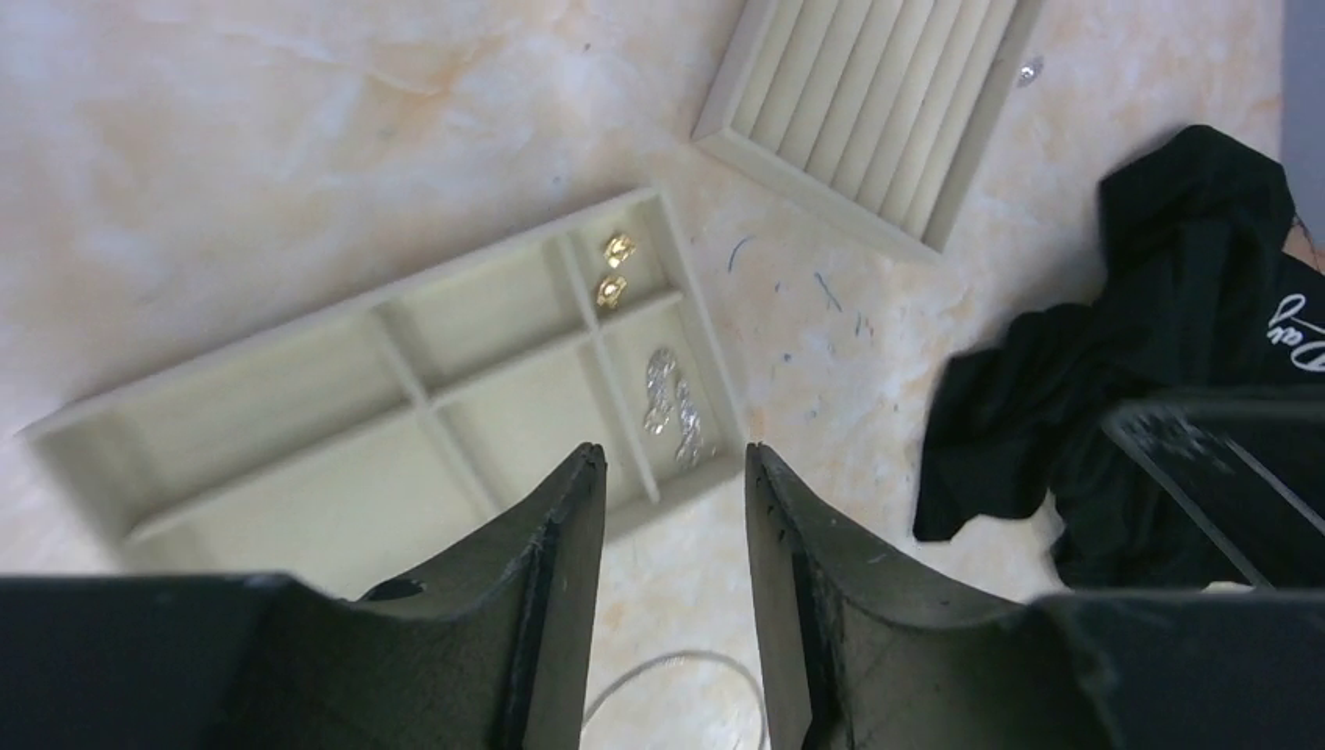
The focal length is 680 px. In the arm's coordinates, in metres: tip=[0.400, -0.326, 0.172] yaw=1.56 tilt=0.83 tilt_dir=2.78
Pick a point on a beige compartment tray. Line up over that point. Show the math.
Beige compartment tray: at (324, 449)
Going straight down, the gripper lands at: (549, 385)
Error right in the picture: about -0.088 m
Error up in the picture: about -0.021 m
Picture right, in the arm's axes = (cos(yaw), sin(yaw)) = (cos(1.56), sin(1.56)) = (0.011, 1.000)
Picture up, in the arm's axes = (-sin(yaw), cos(yaw)) = (-1.000, 0.011)
Move = error right * picture right + error up * picture up = -0.088 * (0.011, 1.000) + (-0.021) * (-1.000, 0.011) = (0.020, -0.088) m
Goal = tip + move = (0.400, -0.326) + (0.020, -0.088) = (0.420, -0.414) m
Length of the move = sqrt(0.020^2 + (-0.088)^2) = 0.090 m
Lined up before moving (within 0.02 m)? 0.090 >= 0.02, so no
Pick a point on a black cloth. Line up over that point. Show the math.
Black cloth: at (1194, 202)
Going straight down, the gripper lands at: (549, 385)
Error right in the picture: about 0.362 m
Error up in the picture: about 0.093 m
Picture right, in the arm's axes = (cos(yaw), sin(yaw)) = (cos(1.56), sin(1.56)) = (0.011, 1.000)
Picture up, in the arm's axes = (-sin(yaw), cos(yaw)) = (-1.000, 0.011)
Move = error right * picture right + error up * picture up = 0.362 * (0.011, 1.000) + 0.093 * (-1.000, 0.011) = (-0.089, 0.363) m
Goal = tip + move = (0.400, -0.326) + (-0.089, 0.363) = (0.311, 0.037) m
Length of the move = sqrt((-0.089)^2 + 0.363^2) = 0.374 m
Lined up before moving (within 0.02 m)? 0.374 >= 0.02, so no
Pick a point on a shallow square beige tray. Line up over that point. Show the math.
Shallow square beige tray: at (863, 85)
Going straight down, the gripper lands at: (549, 385)
Error right in the picture: about 0.143 m
Error up in the picture: about 0.135 m
Picture right, in the arm's axes = (cos(yaw), sin(yaw)) = (cos(1.56), sin(1.56)) = (0.011, 1.000)
Picture up, in the arm's axes = (-sin(yaw), cos(yaw)) = (-1.000, 0.011)
Move = error right * picture right + error up * picture up = 0.143 * (0.011, 1.000) + 0.135 * (-1.000, 0.011) = (-0.133, 0.144) m
Goal = tip + move = (0.400, -0.326) + (-0.133, 0.144) = (0.267, -0.182) m
Length of the move = sqrt((-0.133)^2 + 0.144^2) = 0.196 m
Lined up before moving (within 0.02 m)? 0.196 >= 0.02, so no
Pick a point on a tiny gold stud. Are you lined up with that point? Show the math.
Tiny gold stud: at (619, 249)
Going straight down, the gripper lands at: (549, 385)
Error right in the picture: about 0.030 m
Error up in the picture: about 0.058 m
Picture right, in the arm's axes = (cos(yaw), sin(yaw)) = (cos(1.56), sin(1.56)) = (0.011, 1.000)
Picture up, in the arm's axes = (-sin(yaw), cos(yaw)) = (-1.000, 0.011)
Move = error right * picture right + error up * picture up = 0.030 * (0.011, 1.000) + 0.058 * (-1.000, 0.011) = (-0.058, 0.031) m
Goal = tip + move = (0.400, -0.326) + (-0.058, 0.031) = (0.342, -0.295) m
Length of the move = sqrt((-0.058)^2 + 0.031^2) = 0.066 m
Lined up (within 0.02 m)? 0.066 >= 0.02, so no
